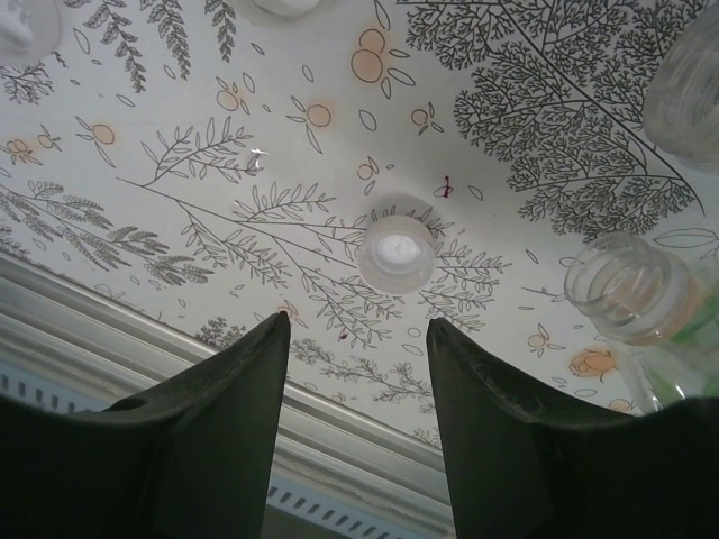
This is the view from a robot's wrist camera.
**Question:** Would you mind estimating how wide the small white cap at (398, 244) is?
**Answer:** 0.030 m

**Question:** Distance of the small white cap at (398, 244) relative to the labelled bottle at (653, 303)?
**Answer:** 0.087 m

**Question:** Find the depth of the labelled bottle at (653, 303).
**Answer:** 0.132 m

